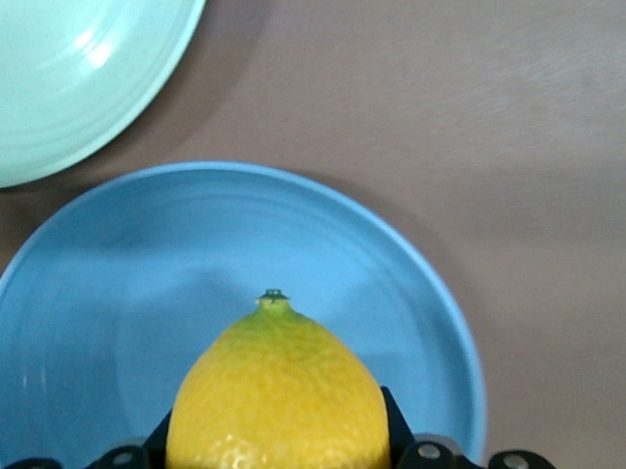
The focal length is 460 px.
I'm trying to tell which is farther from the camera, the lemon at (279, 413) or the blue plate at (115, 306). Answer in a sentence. The blue plate is the farther one.
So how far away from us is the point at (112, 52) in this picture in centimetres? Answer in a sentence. I'd estimate 17.3 centimeters.
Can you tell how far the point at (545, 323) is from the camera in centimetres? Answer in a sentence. It's about 18.3 centimeters away.
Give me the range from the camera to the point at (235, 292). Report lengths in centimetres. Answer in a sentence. I'd estimate 18.7 centimeters.
